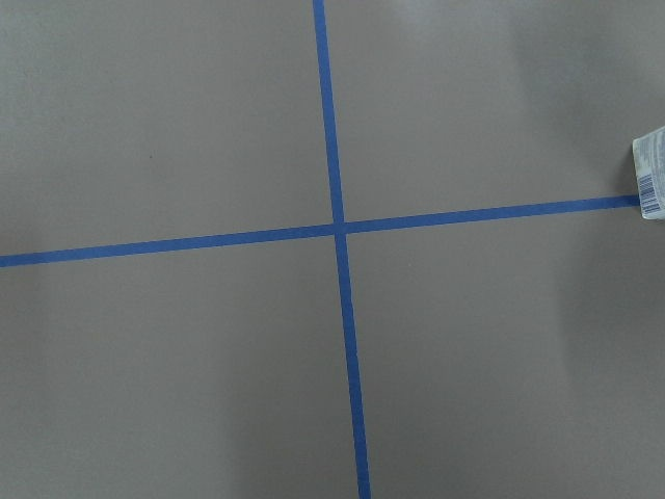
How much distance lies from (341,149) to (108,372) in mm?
284

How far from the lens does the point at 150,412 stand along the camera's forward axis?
0.419 meters

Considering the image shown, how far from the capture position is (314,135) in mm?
433

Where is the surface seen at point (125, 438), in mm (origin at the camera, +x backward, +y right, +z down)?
(-418, -180, 161)

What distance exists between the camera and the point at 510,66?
43.2 cm

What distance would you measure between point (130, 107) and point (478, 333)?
37.1 cm

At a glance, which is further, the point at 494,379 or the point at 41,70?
the point at 41,70

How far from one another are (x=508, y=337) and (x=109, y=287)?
352 mm

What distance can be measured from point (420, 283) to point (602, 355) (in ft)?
0.541

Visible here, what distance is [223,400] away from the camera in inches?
16.47

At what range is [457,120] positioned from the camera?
0.430 meters

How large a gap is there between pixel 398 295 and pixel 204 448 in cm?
21.3

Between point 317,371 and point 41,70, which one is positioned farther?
point 41,70

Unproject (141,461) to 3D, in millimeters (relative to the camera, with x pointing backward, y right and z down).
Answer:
(-416, -165, 180)

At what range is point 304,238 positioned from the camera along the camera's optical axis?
42.7 centimetres

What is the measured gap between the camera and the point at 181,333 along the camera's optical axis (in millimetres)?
424

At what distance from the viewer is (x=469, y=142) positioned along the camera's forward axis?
0.428 meters

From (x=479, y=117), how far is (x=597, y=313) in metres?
0.198

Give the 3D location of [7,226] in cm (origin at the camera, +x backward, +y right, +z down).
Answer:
(-43.6, -29.4, -2.4)

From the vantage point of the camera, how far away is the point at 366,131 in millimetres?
432
